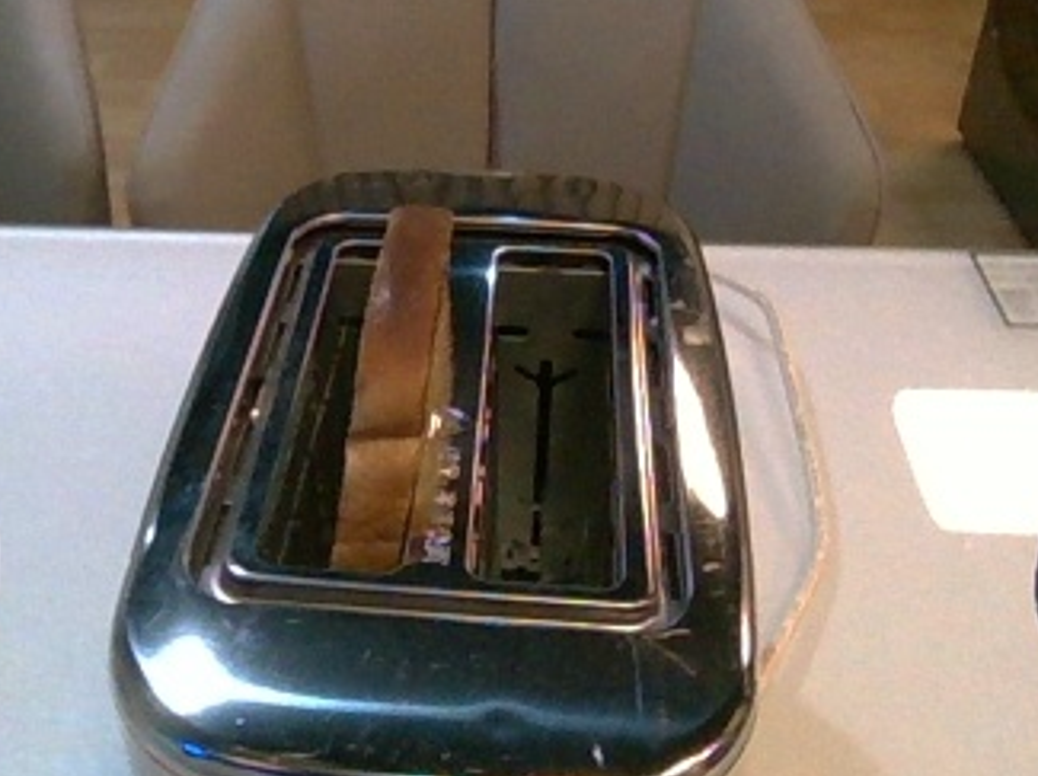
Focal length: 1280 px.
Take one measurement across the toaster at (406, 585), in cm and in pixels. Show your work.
True size ~ 15.1 cm
Edge pixels: (126, 585), (748, 585)
Size in the image = 748 - 126 = 622 px
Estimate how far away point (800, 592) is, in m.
0.540
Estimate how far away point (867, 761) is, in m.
0.476
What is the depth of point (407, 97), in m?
0.919
